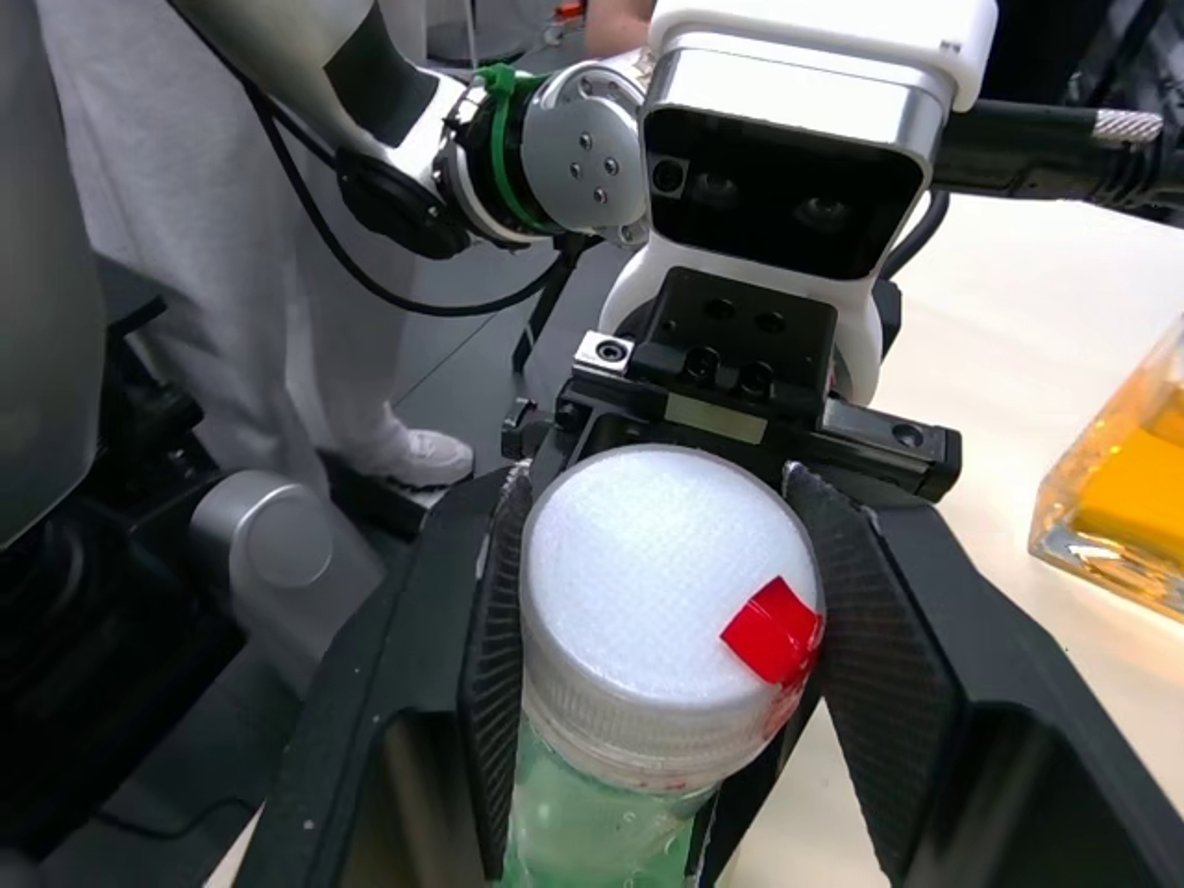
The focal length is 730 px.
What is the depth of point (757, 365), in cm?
12.6
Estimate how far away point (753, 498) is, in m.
0.091
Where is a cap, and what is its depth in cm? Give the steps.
Position in the image: (655, 544)
Endpoints: (672, 448), (672, 789)
Apparent span = 789 − 448 = 341 px
Actual span ≈ 4.2 cm
Distance = focal length × actual span ÷ apparent span = 730 × 4.2 ÷ 341 = 9.0 cm
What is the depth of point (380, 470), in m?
1.041
